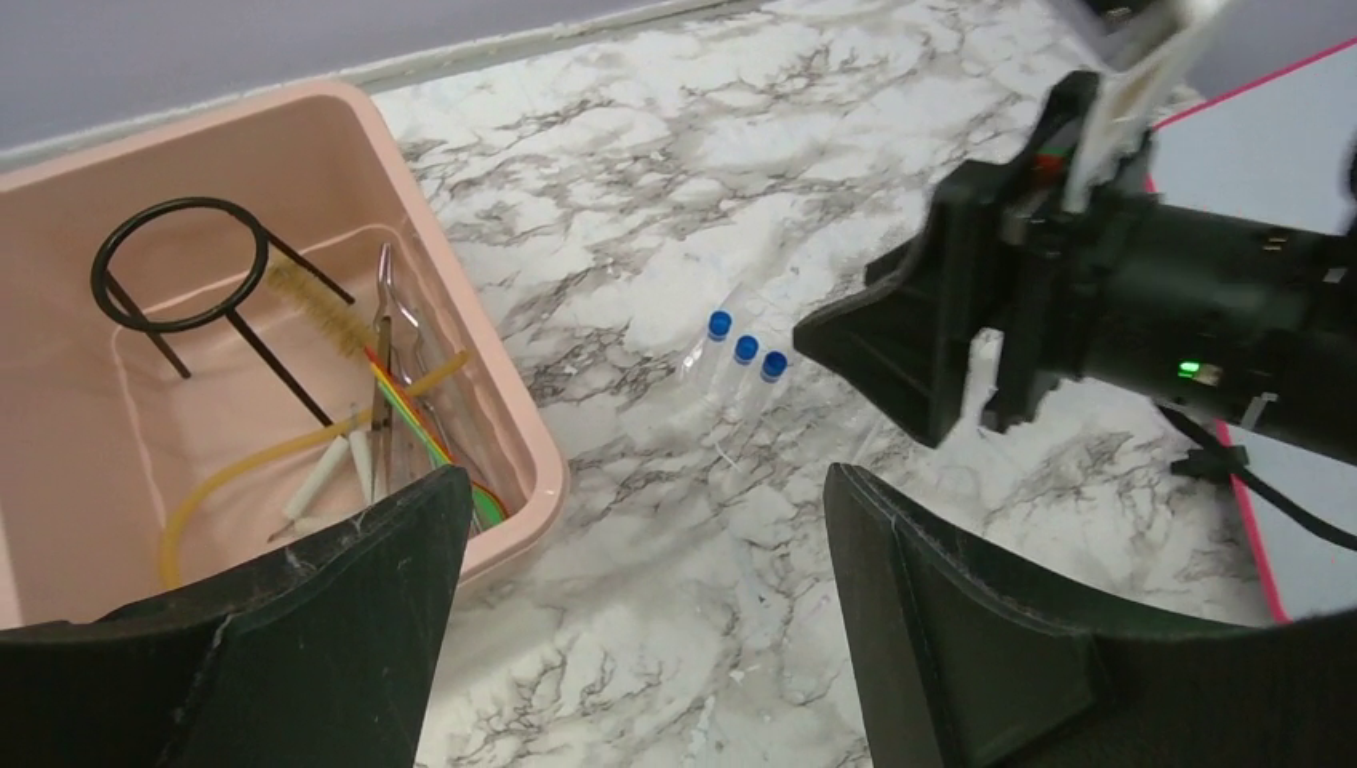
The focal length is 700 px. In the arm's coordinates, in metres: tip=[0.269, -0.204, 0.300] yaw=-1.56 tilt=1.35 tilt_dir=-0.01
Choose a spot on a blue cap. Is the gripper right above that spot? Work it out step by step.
Blue cap: pixel (746, 348)
Going straight down, the gripper lands at: (631, 652)
Error right in the image ≈ 0.061 m
Error up in the image ≈ 0.155 m
Image right, in the arm's axes = (cos(yaw), sin(yaw)) = (cos(-1.56), sin(-1.56)) = (0.011, -1.000)
Image up, in the arm's axes = (-sin(yaw), cos(yaw)) = (1.000, 0.011)
Move = error right * image right + error up * image up = 0.061 * (0.011, -1.000) + 0.155 * (1.000, 0.011) = (0.156, -0.059) m
Goal = tip + move = (0.269, -0.204) + (0.156, -0.059) = (0.425, -0.263) m
Distance to move = sqrt(0.156^2 + (-0.059)^2) = 0.167 m
Lined up (within 0.02 m)? 0.167 >= 0.02, so no
